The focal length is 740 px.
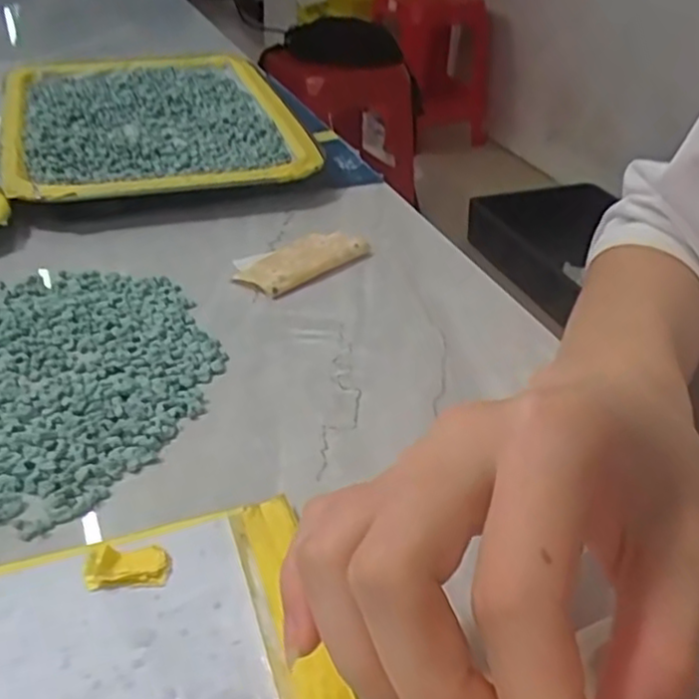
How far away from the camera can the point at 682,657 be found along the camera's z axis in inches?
5.65

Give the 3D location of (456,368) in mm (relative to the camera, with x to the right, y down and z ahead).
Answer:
(47, 8, 321)

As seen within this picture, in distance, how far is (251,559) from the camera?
0.230 m

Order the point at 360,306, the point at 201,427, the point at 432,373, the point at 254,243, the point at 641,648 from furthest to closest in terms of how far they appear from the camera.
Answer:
the point at 254,243 > the point at 360,306 > the point at 432,373 > the point at 201,427 > the point at 641,648

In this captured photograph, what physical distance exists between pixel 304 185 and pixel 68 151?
156mm

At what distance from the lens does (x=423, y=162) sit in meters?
2.839

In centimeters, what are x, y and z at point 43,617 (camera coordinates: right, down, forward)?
(-8.7, 7.6, 21.1)

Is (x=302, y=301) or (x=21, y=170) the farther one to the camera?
(x=21, y=170)

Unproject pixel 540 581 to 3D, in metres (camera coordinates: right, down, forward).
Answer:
(0.035, 0.042, 0.134)

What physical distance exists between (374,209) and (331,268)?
83mm

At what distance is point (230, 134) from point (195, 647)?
385 mm

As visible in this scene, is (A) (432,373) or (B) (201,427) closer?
(B) (201,427)

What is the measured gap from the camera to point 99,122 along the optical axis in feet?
1.819

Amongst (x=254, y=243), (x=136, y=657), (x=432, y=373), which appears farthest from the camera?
(x=254, y=243)

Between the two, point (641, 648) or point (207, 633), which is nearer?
point (641, 648)

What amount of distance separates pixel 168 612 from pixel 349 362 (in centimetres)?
14.1

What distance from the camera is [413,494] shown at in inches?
5.91

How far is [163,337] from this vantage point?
0.329 m

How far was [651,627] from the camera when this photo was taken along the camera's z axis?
147 mm

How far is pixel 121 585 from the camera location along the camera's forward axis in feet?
0.723

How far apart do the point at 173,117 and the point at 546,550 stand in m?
0.511

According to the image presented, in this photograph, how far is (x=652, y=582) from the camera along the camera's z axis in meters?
0.154

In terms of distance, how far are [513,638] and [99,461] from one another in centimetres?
17.8
